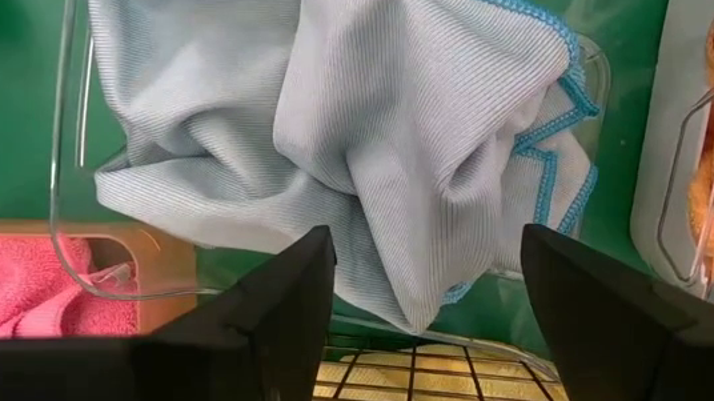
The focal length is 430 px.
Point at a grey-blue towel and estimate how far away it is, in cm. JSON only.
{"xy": [347, 140], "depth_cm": 16.1}
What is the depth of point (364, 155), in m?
0.162
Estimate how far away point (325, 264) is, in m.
0.094
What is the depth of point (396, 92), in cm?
14.7
